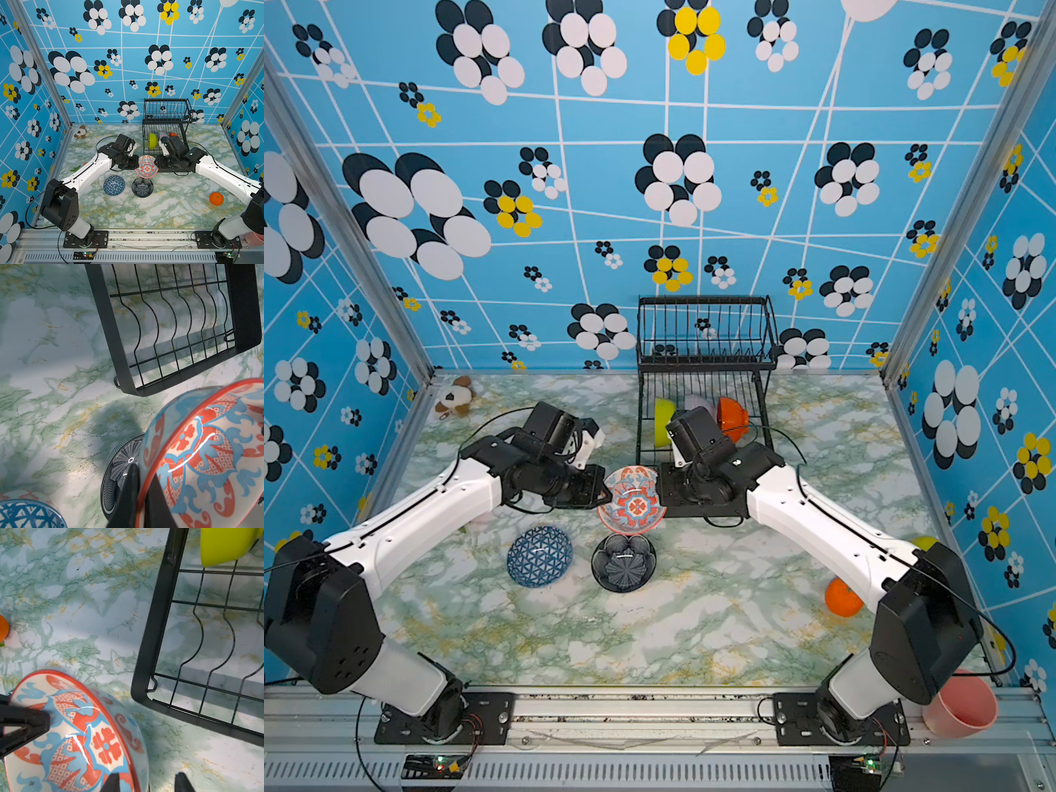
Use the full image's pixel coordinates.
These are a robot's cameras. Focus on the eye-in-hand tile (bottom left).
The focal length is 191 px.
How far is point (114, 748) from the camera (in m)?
0.15
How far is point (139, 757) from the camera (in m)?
0.11
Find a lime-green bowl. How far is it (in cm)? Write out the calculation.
Position in the image: (227, 533)
Edges: (200, 537), (260, 537)
Size in the image = 260 - 200 = 60 px
Physical size: about 5.6 cm
Depth = focal length * physical size / size in the image = 191 * 5.6 / 60 = 17.8 cm
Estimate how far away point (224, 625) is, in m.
0.24
